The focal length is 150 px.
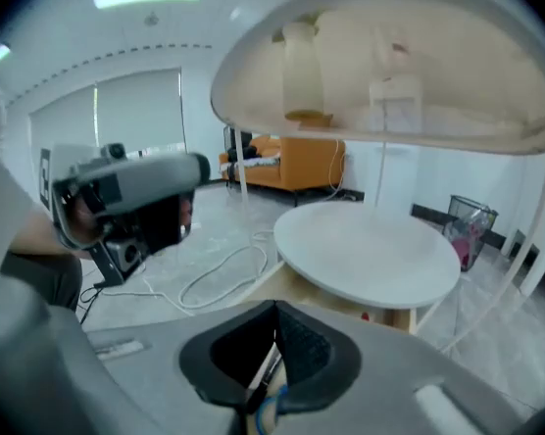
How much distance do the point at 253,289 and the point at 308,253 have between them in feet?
0.37

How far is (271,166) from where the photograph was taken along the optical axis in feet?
3.57

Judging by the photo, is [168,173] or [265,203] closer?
[168,173]

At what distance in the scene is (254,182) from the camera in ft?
4.84

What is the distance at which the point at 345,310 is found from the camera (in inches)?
9.41

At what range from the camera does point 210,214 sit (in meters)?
1.16

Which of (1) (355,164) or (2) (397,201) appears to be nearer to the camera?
(2) (397,201)

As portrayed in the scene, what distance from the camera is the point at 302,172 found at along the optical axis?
1.05m

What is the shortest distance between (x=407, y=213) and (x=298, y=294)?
88.5 centimetres

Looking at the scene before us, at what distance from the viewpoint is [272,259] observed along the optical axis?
562 millimetres

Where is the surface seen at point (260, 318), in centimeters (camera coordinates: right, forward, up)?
(-0.8, 8.2, -6.4)

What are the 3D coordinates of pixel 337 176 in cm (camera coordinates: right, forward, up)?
(58.9, 126.0, 37.5)

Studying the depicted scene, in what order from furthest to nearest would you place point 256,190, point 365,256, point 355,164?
1. point 256,190
2. point 355,164
3. point 365,256

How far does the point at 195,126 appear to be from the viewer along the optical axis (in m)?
2.58

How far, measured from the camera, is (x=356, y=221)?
1.210 ft

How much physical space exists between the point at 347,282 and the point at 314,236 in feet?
0.46

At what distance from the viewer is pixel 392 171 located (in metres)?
0.71

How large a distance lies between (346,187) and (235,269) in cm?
125.9

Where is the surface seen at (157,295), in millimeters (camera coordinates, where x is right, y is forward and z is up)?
(-394, 391, -259)

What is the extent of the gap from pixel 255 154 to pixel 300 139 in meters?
0.99

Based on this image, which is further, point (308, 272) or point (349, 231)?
point (349, 231)

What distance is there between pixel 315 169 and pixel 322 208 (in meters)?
0.73

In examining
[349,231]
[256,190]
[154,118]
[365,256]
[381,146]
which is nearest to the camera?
[365,256]
